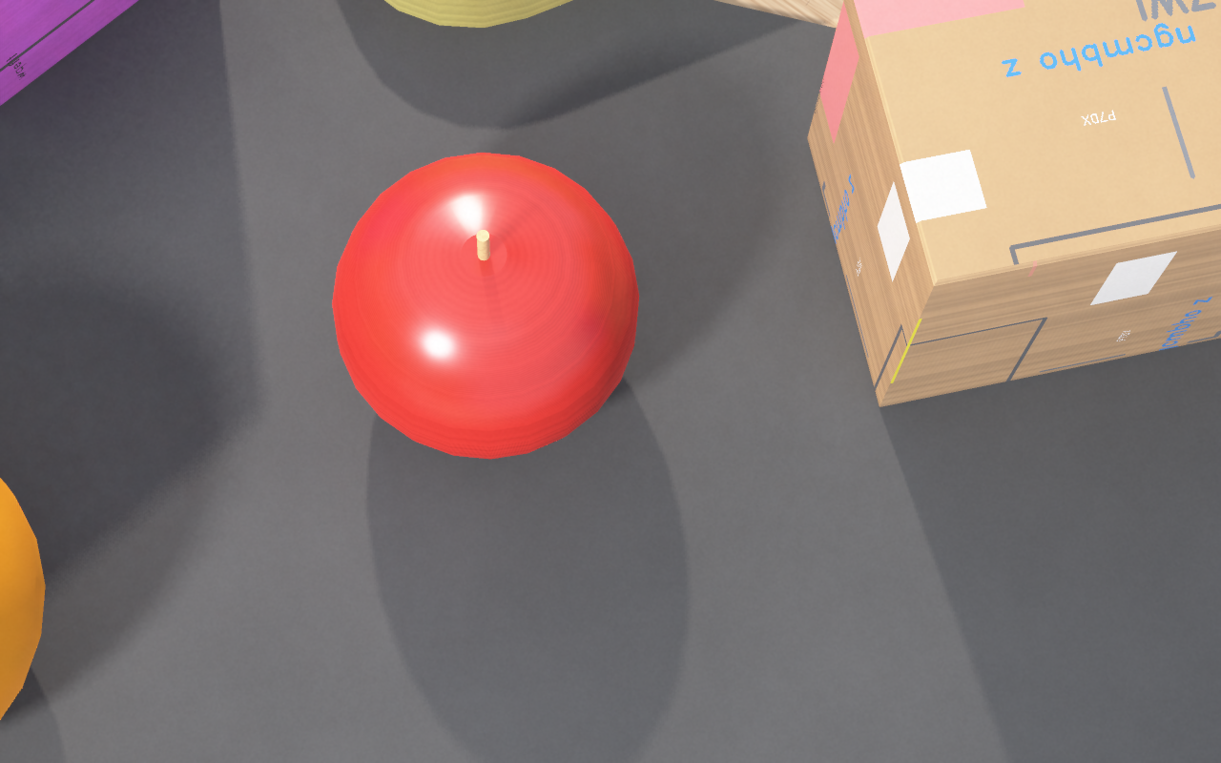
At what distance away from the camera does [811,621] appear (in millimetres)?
519

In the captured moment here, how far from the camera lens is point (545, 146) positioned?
0.552 m

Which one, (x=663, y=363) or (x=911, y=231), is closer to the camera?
(x=911, y=231)

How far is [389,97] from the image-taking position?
1.819 ft

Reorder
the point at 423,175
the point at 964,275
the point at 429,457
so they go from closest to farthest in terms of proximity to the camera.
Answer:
1. the point at 964,275
2. the point at 423,175
3. the point at 429,457

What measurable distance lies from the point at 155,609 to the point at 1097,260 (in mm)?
211

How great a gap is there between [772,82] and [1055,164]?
0.346 feet

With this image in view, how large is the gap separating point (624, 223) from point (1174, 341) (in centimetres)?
12.6

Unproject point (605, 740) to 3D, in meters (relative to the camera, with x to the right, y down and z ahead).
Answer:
(-0.001, 0.076, 0.509)

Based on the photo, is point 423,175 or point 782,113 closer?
point 423,175

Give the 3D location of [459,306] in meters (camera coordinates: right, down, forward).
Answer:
(-0.030, -0.015, 0.477)

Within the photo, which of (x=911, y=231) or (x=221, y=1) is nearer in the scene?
(x=911, y=231)

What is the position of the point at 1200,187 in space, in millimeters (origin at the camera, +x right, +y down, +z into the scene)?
(115, -38, 469)

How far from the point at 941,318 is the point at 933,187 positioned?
0.029 m

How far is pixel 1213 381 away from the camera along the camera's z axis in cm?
53.9

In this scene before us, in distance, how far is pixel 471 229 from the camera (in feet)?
1.579

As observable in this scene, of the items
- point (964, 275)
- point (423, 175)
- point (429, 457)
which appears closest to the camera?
point (964, 275)

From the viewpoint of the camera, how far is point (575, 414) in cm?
49.5

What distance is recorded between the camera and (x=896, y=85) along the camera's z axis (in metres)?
0.474

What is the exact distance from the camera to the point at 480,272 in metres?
0.478

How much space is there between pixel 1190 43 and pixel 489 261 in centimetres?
14.6

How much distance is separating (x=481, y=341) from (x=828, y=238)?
0.345 feet

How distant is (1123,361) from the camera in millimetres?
540
